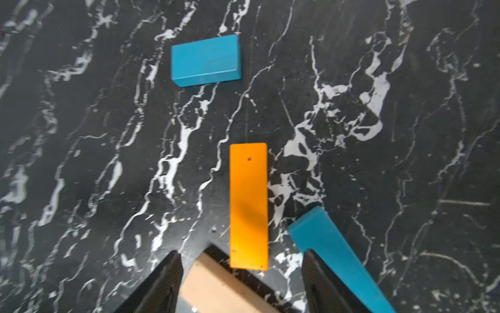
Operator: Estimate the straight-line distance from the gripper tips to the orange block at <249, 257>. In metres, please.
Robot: 0.037 metres.
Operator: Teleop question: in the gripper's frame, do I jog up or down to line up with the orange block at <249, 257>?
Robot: Go down.
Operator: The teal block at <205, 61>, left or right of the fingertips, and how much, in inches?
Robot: Just about 1.3 inches left.
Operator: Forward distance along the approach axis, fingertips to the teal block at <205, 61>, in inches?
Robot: 4.1 inches or so.
